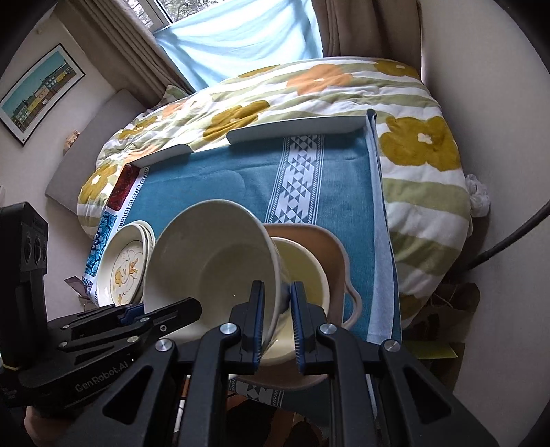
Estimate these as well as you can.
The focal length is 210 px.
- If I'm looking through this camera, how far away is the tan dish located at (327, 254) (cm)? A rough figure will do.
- 17 cm
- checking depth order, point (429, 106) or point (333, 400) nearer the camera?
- point (333, 400)
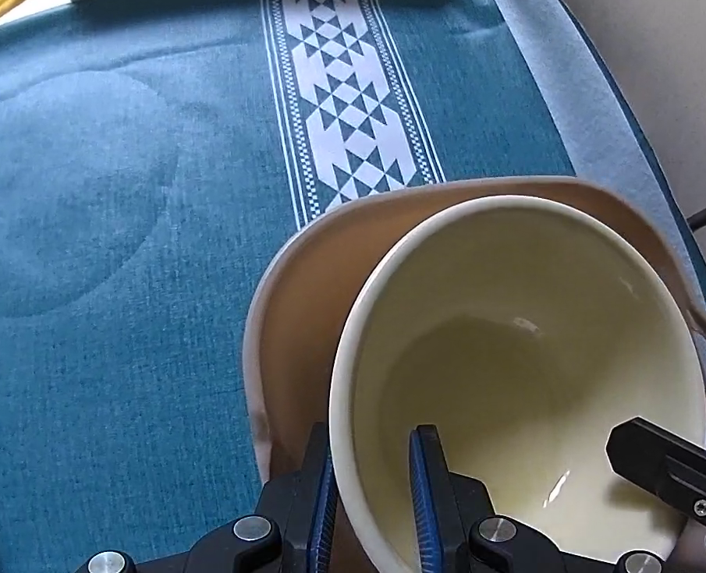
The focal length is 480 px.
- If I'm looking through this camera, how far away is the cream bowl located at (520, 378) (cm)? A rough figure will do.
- 14 cm
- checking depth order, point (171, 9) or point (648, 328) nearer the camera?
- point (648, 328)
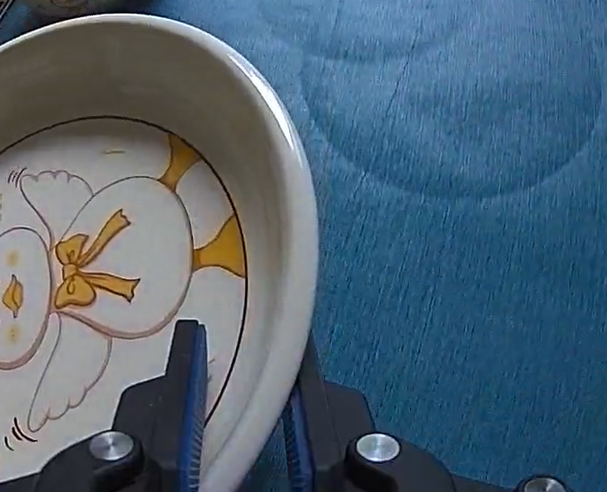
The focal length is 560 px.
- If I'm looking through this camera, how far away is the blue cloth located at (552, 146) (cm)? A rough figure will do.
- 19 cm
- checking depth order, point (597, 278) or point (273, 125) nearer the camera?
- point (273, 125)
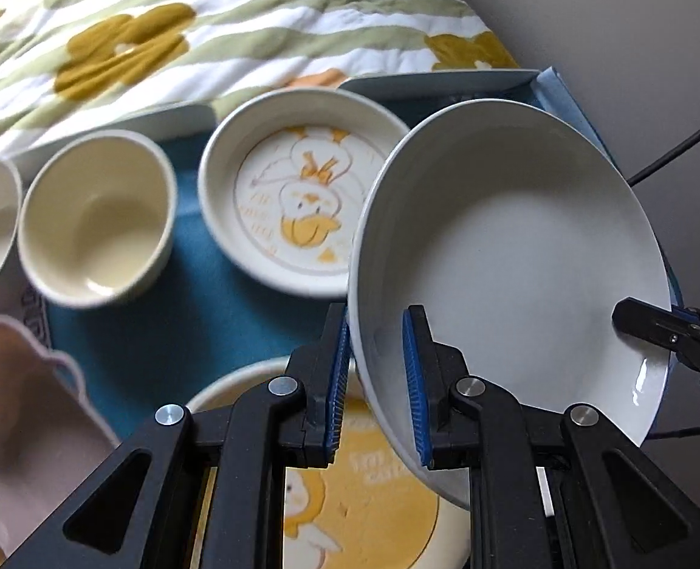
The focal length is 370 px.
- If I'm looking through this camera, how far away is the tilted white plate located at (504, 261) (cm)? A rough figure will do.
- 15 cm
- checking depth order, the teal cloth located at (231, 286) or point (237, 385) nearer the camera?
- point (237, 385)
